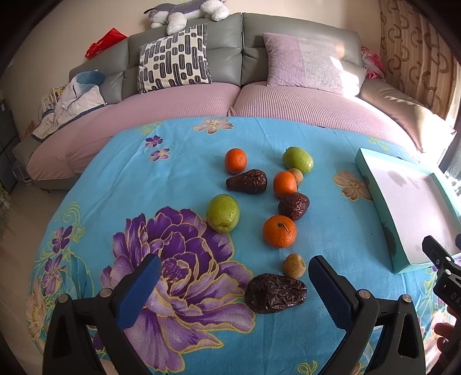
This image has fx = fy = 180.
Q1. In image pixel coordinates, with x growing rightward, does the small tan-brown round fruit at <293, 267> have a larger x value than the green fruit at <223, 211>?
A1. Yes.

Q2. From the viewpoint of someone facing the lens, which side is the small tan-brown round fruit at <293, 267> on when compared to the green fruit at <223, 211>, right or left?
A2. Left.

